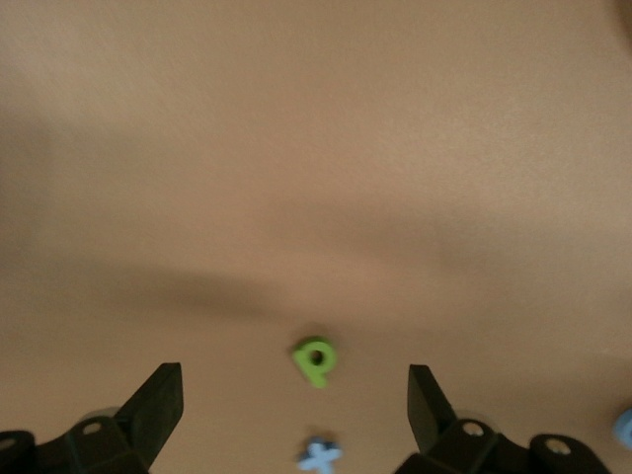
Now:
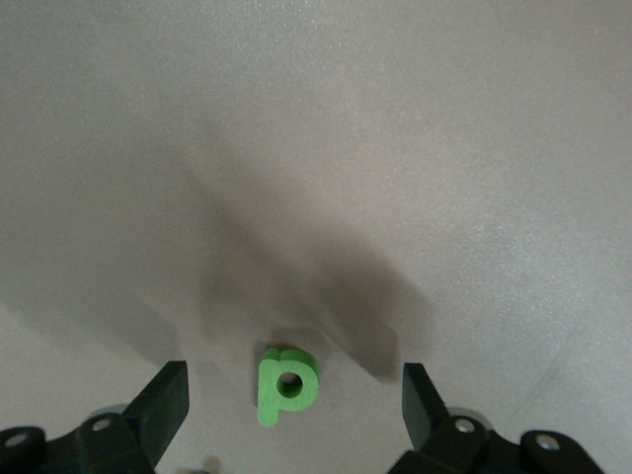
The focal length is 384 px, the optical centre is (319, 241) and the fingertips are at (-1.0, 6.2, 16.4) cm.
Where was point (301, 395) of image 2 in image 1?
[326, 359]
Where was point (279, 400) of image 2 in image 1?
[315, 368]
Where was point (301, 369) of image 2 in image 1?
[316, 346]
